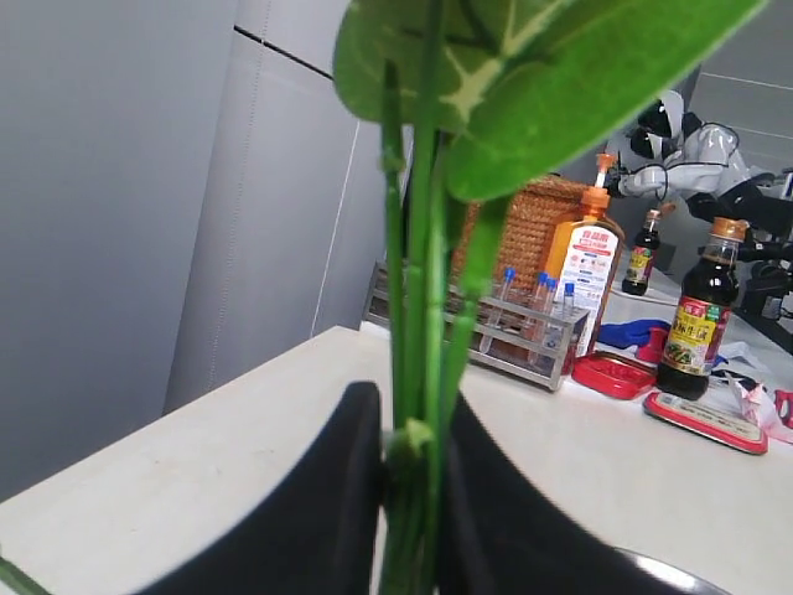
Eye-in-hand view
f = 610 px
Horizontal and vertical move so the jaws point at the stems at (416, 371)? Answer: 0.002 m right and 0.022 m up
